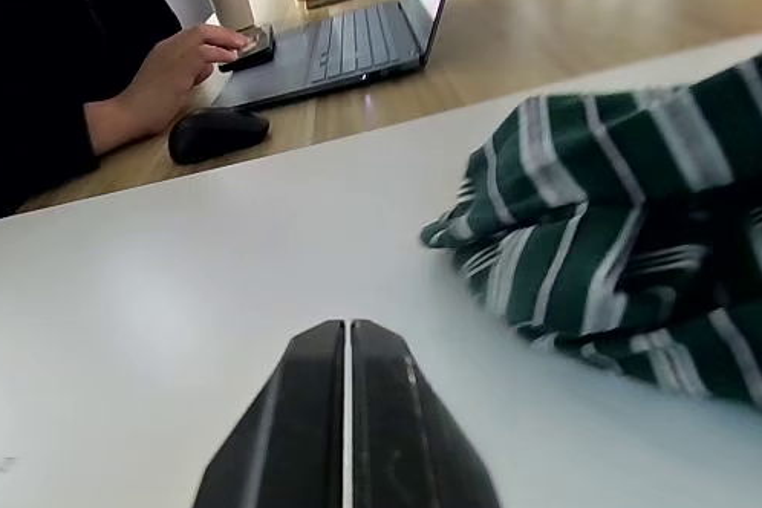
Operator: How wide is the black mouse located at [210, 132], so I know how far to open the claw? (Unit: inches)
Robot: That'd be about 1.8 inches.
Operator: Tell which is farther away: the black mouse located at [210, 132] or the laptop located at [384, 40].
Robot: The laptop is more distant.
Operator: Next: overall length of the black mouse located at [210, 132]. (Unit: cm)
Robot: I make the black mouse located at [210, 132] about 9.3 centimeters.
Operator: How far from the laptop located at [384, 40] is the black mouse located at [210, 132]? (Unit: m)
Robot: My estimate is 0.251 meters.
